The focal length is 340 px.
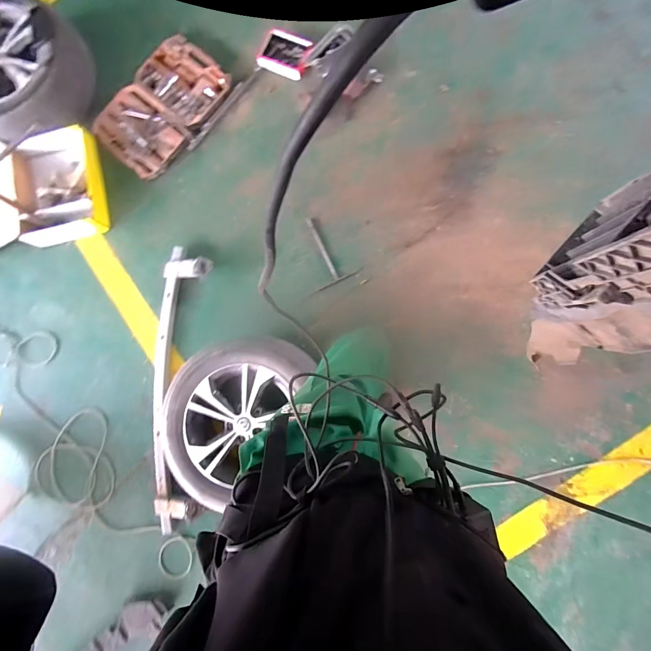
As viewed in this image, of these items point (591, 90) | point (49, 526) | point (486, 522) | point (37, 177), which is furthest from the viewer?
point (37, 177)

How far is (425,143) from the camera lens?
55.55 inches

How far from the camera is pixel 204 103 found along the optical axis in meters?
1.450

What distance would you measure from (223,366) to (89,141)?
3.747 feet

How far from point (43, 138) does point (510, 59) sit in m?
1.935

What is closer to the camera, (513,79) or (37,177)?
(513,79)

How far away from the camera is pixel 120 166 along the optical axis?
1.422m

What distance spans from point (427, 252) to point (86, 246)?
1.426m

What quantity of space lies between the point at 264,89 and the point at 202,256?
29.50 inches

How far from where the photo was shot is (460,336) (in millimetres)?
1331

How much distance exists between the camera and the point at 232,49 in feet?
4.835

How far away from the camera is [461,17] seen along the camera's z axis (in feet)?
4.128

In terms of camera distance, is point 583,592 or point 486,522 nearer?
point 486,522

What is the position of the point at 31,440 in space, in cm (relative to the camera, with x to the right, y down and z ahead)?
(-119.5, 46.9, 138.9)

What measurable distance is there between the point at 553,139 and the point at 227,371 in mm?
1464

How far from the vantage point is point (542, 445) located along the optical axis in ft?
4.182

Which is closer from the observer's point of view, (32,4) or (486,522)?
(486,522)

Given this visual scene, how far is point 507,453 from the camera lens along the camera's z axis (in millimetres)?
1274

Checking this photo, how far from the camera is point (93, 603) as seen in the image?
4.302ft

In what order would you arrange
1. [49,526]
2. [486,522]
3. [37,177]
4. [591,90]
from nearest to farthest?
[486,522] < [591,90] < [49,526] < [37,177]

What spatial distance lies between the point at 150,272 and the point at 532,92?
1.660m

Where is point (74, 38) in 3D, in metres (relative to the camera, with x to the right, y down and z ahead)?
(-0.993, -1.132, 1.351)

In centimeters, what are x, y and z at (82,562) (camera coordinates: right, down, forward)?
(-94.4, 92.0, 132.7)
